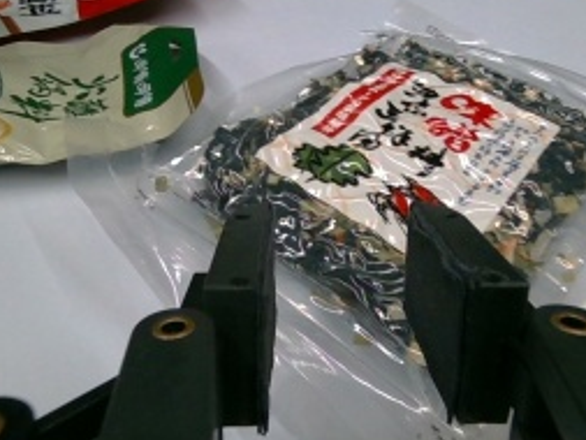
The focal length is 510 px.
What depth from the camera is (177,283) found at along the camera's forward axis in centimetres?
20.1

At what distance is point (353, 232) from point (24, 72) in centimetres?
21.4

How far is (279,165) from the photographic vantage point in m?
0.22

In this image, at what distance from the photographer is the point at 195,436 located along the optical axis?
0.05 metres

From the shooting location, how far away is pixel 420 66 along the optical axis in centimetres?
29.0

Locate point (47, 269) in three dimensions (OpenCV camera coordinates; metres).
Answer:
(-0.100, 0.020, 0.206)

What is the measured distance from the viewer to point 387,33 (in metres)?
0.34

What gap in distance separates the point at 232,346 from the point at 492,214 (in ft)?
0.54

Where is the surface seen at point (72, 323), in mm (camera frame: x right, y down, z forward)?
(-82, 38, 190)

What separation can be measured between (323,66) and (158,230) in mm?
152

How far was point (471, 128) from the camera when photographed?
0.25 m

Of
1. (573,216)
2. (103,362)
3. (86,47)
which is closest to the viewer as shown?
(103,362)

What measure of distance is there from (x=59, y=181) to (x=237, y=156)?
8.8 centimetres

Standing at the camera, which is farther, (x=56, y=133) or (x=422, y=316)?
(x=56, y=133)

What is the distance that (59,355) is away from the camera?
7.11 inches

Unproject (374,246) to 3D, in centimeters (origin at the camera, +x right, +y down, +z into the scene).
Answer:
(3.2, 1.0, 19.7)

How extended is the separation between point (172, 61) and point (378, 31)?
0.489ft

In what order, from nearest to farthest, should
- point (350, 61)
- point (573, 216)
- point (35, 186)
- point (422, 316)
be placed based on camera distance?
point (422, 316) → point (573, 216) → point (35, 186) → point (350, 61)

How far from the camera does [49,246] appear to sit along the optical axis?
214 mm

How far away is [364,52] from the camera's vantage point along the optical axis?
295mm

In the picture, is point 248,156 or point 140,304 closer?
point 140,304

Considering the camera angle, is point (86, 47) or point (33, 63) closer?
point (33, 63)

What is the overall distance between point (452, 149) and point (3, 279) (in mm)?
201
